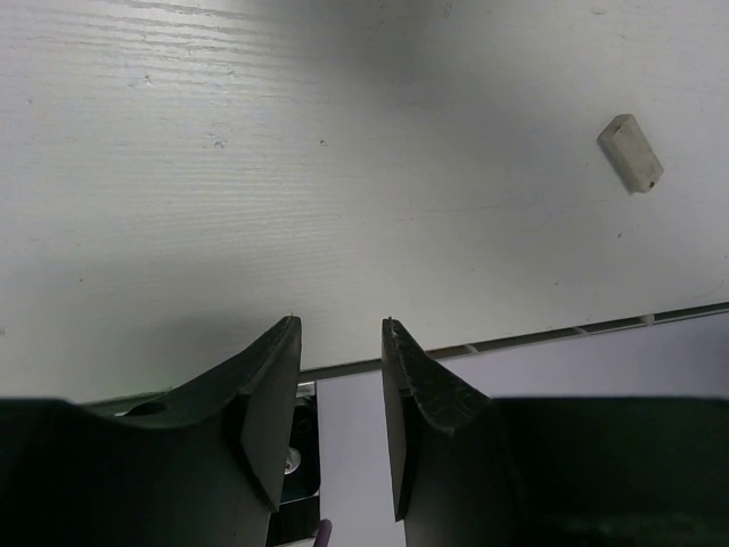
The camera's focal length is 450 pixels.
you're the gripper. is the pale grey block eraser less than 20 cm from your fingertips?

no

